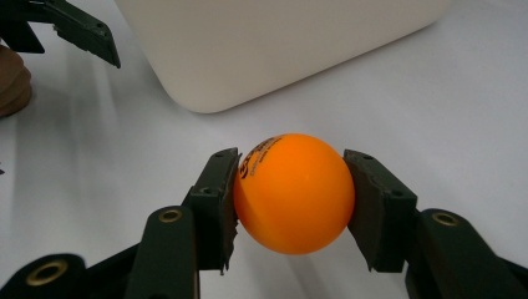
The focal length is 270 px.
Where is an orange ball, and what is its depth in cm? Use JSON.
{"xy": [294, 194], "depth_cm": 7.5}
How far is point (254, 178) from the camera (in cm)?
8.0
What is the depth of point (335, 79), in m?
0.210
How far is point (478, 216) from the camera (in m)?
0.146
